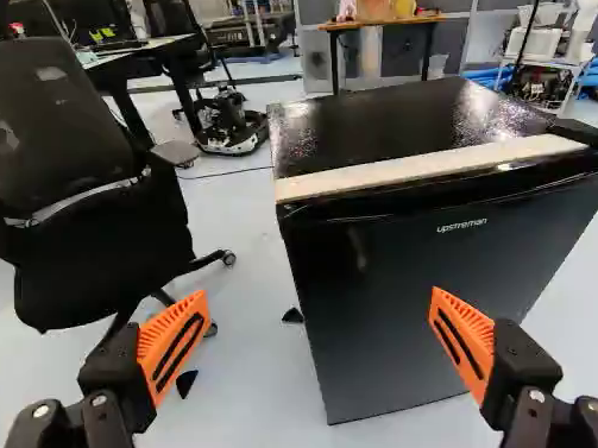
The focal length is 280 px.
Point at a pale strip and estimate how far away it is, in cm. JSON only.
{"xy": [396, 170], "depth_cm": 35.7}
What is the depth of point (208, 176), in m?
2.009
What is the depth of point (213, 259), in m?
1.251
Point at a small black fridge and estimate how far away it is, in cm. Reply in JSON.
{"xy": [417, 187], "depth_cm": 33.0}
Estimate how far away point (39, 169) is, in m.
0.728
